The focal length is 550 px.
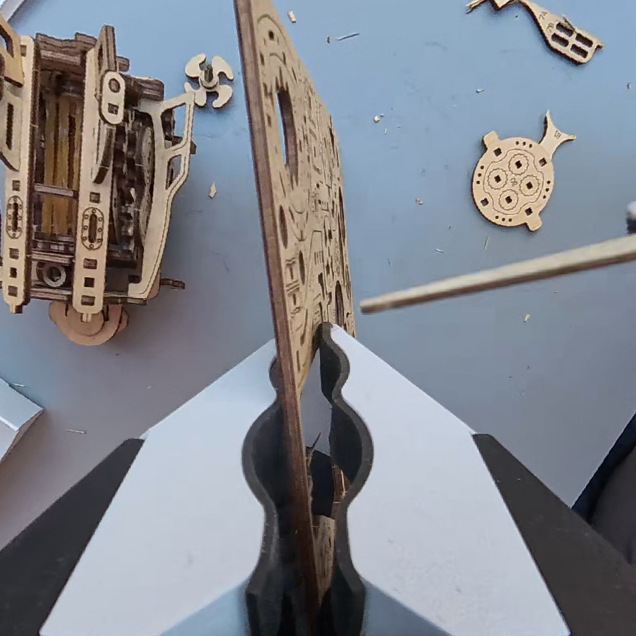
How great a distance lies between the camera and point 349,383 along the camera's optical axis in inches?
4.28

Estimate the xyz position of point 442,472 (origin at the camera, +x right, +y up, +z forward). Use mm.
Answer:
(20, -26, 85)

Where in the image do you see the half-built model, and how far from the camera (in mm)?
(67,191), 180 mm

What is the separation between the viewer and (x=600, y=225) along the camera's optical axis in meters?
0.29

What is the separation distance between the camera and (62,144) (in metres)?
0.19

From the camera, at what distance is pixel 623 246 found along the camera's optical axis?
14.2 centimetres

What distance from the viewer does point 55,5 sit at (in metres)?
0.25

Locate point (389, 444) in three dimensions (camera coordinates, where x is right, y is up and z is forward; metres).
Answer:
(0.012, -0.023, 0.092)

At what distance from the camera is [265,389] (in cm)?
10.7

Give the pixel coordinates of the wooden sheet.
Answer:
(295,183)

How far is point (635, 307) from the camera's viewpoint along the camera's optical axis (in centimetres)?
30.1

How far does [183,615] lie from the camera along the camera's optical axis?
0.06 meters
